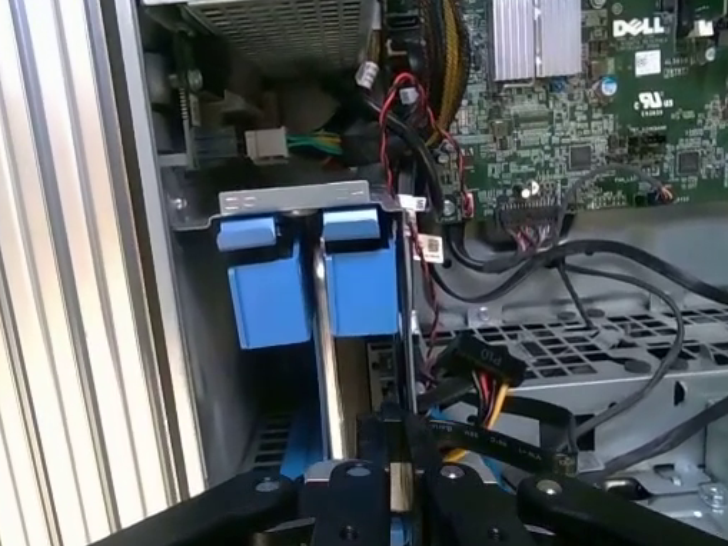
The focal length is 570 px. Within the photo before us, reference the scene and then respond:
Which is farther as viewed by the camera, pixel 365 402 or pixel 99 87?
pixel 99 87

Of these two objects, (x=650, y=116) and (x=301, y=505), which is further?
(x=650, y=116)

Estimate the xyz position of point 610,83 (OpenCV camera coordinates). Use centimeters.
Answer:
(12.4, -9.6, 28.5)

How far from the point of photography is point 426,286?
31.8cm

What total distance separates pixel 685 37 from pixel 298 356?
0.262 m

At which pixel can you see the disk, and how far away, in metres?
[271, 300], 0.171 metres

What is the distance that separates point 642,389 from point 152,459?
0.285 meters

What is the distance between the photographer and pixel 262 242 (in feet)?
0.537

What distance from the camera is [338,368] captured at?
18.4cm

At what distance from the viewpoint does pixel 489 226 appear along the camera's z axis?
1.020 feet

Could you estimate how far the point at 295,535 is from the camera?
102mm

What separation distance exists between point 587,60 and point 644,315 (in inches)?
5.67

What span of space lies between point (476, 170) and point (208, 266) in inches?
6.42

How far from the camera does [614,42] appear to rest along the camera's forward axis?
288 millimetres

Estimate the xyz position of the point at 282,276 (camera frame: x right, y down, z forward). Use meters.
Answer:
(-0.025, 0.001, 0.170)

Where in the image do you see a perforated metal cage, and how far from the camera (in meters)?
(595, 345), 0.281 meters

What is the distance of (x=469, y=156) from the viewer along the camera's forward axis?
0.297 metres

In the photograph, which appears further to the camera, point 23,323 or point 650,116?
point 23,323

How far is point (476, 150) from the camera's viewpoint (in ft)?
0.975
